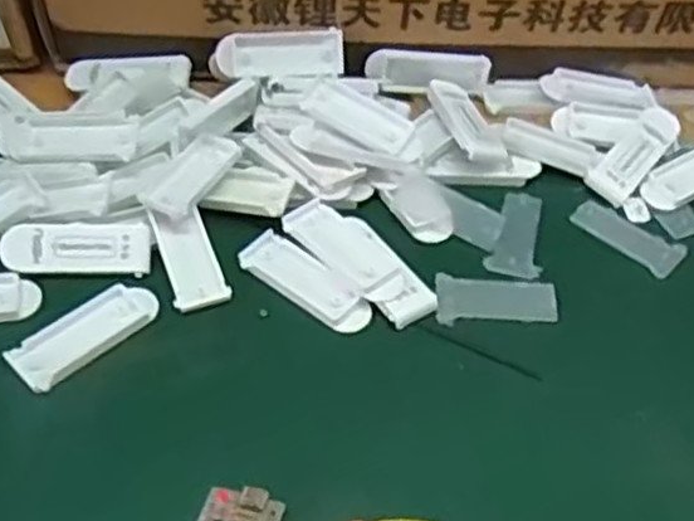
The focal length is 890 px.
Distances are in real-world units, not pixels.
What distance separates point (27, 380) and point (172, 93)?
15.1cm

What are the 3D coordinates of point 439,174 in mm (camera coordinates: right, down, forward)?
(41, -39, 398)

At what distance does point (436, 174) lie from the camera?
399mm

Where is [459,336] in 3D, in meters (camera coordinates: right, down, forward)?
(0.044, 0.030, 0.346)

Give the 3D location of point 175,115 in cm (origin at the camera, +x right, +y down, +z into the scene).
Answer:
(-7.6, -6.5, 39.3)

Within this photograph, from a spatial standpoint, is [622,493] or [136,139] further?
[136,139]

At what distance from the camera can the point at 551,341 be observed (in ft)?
1.136

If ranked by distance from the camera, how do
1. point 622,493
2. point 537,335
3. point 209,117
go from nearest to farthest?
point 622,493 < point 537,335 < point 209,117

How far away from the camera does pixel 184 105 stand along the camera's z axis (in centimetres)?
39.7

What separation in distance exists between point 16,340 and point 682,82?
0.335 m

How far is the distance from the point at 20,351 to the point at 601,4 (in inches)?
11.38

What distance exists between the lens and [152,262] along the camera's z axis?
0.354m

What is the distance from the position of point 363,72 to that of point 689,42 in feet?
0.511

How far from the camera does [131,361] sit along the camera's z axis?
326mm

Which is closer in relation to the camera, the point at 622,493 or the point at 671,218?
the point at 622,493

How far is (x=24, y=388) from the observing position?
313mm

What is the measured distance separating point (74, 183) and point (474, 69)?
19.2 cm

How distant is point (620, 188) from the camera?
0.400m

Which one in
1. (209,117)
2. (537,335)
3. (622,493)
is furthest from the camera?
(209,117)

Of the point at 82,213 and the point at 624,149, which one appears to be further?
the point at 624,149

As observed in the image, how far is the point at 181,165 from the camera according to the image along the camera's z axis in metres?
0.376

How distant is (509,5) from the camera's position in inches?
15.83

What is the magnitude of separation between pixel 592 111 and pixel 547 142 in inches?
1.21
